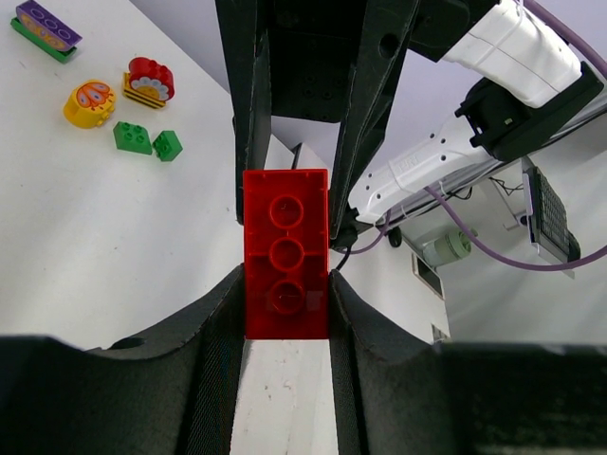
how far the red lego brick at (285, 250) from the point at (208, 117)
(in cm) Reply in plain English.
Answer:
Just about 57.8 centimeters.
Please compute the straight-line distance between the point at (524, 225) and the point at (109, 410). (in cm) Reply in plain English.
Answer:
Estimated: 94.9 centimeters.
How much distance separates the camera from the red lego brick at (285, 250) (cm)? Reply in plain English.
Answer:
13.8 centimeters, roughly.
